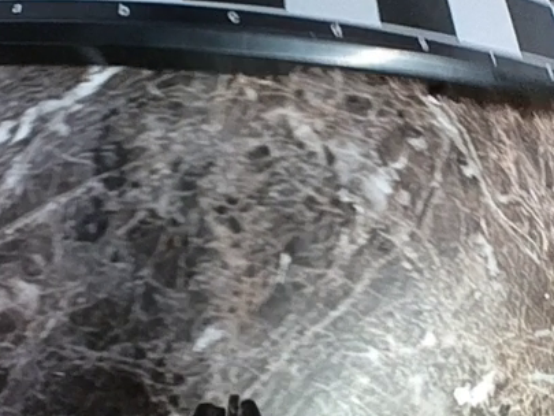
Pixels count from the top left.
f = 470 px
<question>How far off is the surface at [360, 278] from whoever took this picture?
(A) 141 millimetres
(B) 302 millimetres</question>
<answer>A</answer>
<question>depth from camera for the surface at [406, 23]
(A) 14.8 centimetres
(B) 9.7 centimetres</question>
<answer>A</answer>
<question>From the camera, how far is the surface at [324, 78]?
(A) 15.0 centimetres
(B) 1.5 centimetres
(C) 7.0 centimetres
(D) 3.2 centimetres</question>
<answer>A</answer>
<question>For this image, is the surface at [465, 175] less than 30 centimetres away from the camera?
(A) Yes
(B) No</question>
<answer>A</answer>
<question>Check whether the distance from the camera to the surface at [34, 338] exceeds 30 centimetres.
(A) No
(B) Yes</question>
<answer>A</answer>
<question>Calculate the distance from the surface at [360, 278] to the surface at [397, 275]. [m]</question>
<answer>0.013 metres</answer>
